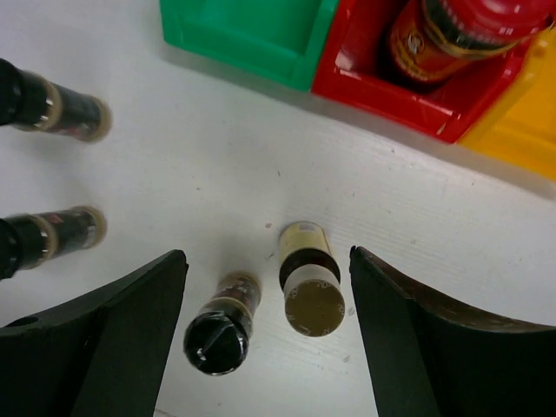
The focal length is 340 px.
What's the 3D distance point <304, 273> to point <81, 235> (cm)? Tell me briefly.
Close to 20.1 cm.

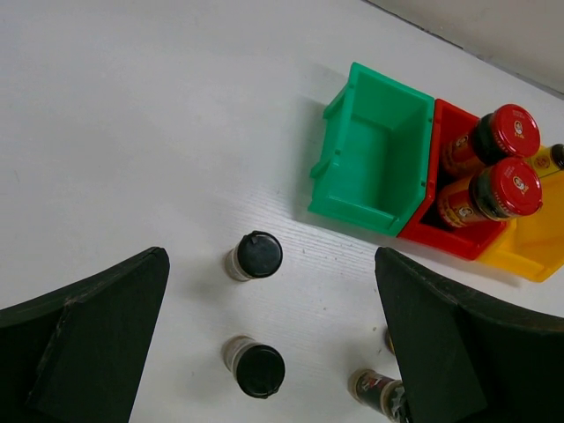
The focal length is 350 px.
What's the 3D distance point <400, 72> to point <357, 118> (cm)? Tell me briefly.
Close to 12.9 cm.

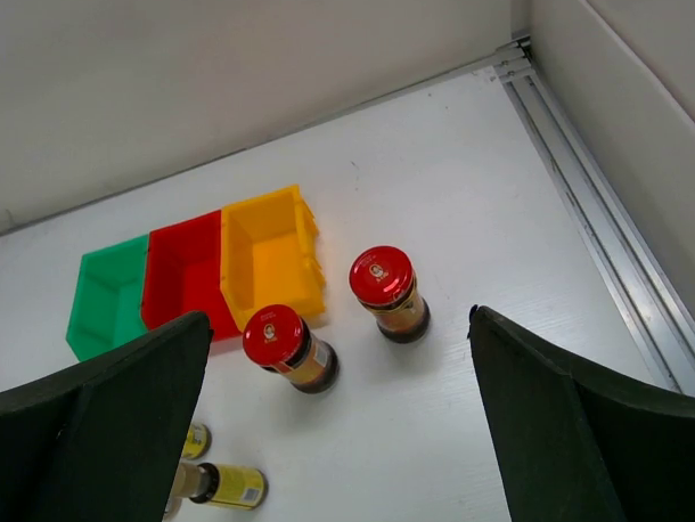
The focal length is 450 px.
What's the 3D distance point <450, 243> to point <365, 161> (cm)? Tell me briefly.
Close to 21.2 cm.

